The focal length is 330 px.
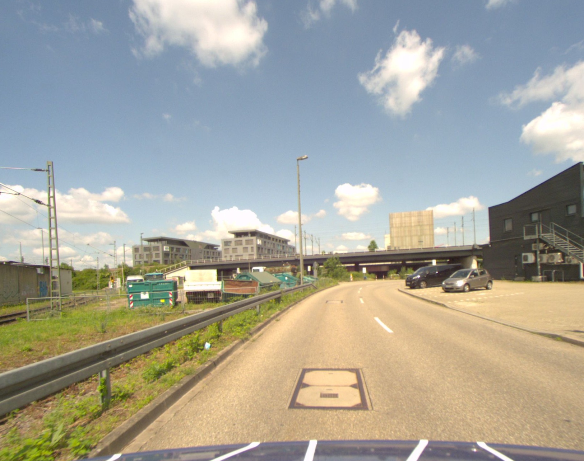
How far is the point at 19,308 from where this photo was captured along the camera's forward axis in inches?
1037

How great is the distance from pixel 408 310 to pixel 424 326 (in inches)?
197

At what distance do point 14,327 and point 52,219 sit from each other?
5365 mm

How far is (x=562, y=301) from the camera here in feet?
46.1

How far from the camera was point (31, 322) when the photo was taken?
51.0 ft

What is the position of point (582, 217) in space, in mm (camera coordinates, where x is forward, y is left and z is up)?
(22686, -21232, 892)

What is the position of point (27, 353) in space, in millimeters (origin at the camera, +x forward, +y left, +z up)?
(8324, 6582, -3131)

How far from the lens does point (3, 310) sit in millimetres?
24126

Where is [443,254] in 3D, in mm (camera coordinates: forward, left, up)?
(73725, -35739, -5792)

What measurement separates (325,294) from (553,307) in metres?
18.4

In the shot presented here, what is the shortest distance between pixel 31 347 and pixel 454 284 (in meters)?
20.9

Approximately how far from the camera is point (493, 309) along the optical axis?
12.9 meters

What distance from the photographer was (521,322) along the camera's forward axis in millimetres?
9806

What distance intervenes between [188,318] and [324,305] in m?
7.32

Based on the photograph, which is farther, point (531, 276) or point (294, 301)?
point (531, 276)

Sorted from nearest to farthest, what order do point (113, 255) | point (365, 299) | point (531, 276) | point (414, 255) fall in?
point (365, 299)
point (531, 276)
point (113, 255)
point (414, 255)

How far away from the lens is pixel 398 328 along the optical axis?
31.8 ft

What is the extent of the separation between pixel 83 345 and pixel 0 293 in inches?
914

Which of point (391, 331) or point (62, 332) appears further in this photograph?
point (62, 332)

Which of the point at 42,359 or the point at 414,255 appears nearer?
the point at 42,359

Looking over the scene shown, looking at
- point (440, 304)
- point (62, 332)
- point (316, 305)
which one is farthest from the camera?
point (316, 305)

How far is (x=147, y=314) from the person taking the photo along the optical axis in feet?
51.9

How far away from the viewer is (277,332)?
937 centimetres
